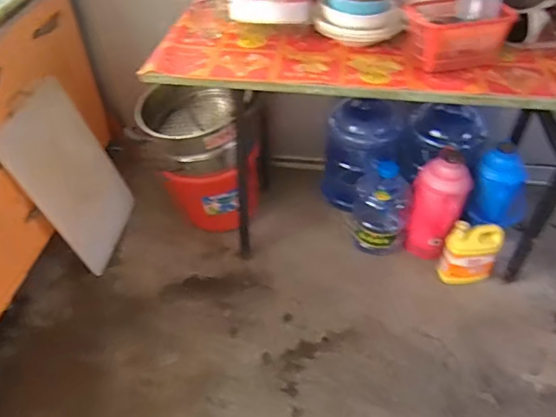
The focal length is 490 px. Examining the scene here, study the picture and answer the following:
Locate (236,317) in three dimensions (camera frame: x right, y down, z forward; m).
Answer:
(-0.127, 0.338, 1.506)

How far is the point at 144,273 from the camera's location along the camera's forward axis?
1.637m

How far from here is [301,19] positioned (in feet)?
3.813

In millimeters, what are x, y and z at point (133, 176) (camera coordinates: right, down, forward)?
(-584, -131, 1978)

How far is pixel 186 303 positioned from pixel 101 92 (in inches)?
34.93

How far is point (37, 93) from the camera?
142.3cm

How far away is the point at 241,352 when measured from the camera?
1419mm

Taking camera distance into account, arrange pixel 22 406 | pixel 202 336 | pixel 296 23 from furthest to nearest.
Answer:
pixel 202 336 > pixel 22 406 > pixel 296 23

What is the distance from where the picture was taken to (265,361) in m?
1.384

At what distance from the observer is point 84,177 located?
159.1cm

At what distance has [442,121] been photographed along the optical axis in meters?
1.614

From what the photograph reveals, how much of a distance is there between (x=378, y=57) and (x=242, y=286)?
32.43 inches

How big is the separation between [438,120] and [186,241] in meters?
0.947

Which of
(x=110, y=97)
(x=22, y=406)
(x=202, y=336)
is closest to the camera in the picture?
(x=22, y=406)

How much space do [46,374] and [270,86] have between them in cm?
101.3

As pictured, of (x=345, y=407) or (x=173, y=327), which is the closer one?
(x=345, y=407)

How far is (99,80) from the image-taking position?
182.7 cm

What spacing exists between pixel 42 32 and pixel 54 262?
74.3 centimetres

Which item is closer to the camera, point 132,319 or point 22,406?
point 22,406

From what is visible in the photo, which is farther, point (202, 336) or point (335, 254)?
point (335, 254)

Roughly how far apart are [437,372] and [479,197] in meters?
0.554

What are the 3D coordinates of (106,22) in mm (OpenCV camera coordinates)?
(-590, -638, 1678)

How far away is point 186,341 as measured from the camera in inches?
58.56
